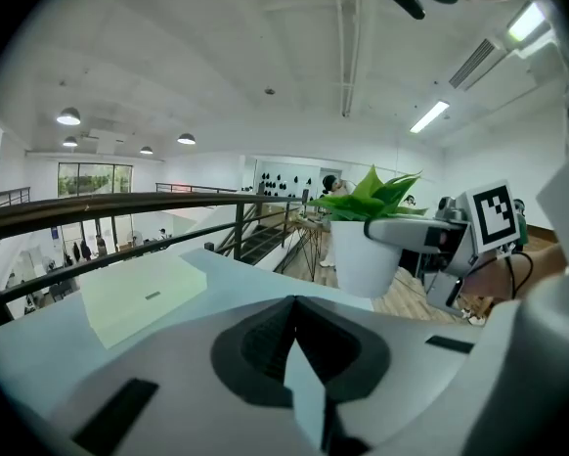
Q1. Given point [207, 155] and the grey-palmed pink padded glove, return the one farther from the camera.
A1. I can't tell, because I don't see any grey-palmed pink padded glove.

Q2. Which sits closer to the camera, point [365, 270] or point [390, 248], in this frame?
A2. Point [390, 248] is nearer the lens.

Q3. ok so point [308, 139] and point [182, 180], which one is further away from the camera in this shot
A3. I'd go with point [182, 180].

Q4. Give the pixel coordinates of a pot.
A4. [363, 256]

